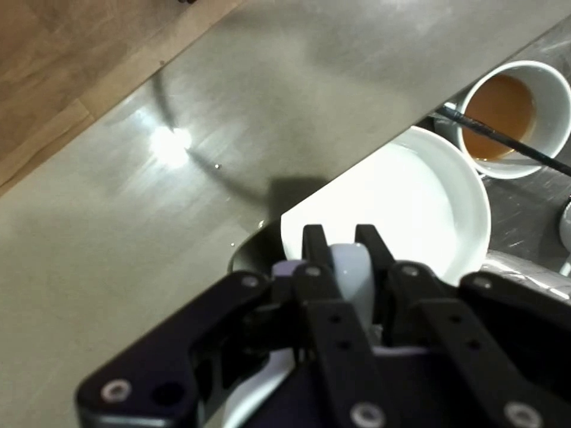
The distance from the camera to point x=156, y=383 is 3.3 inches.
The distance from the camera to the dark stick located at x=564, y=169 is 13.5 inches.
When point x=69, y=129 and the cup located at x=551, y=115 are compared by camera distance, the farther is point x=69, y=129.
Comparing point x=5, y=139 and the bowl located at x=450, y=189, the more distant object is point x=5, y=139.
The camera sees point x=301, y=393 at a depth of 3.3 inches.
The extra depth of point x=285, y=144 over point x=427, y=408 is 5.4 inches.
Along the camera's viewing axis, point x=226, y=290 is 4.6 inches out.
